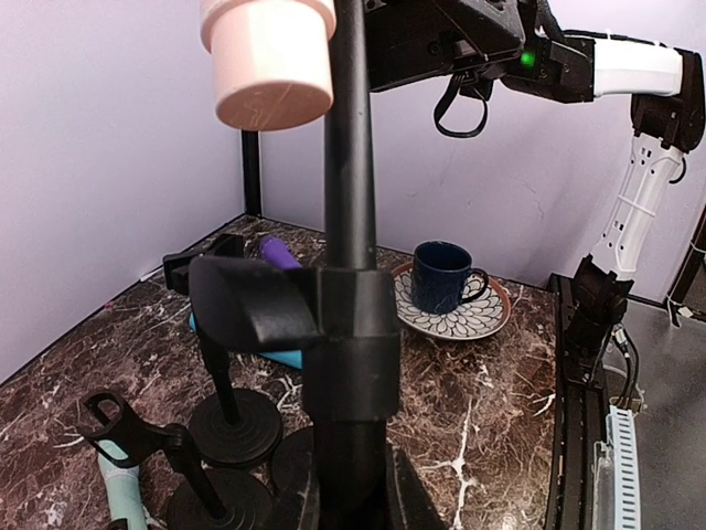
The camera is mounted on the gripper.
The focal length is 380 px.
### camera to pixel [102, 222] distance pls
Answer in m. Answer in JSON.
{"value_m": 0.554}

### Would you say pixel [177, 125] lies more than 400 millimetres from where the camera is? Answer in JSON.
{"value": true}

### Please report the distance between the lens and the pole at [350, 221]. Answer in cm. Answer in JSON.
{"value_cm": 8.2}

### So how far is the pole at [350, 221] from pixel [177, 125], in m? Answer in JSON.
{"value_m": 0.710}

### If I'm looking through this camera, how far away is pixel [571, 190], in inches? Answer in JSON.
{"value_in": 24.3}

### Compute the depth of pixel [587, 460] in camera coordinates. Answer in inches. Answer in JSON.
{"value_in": 13.7}

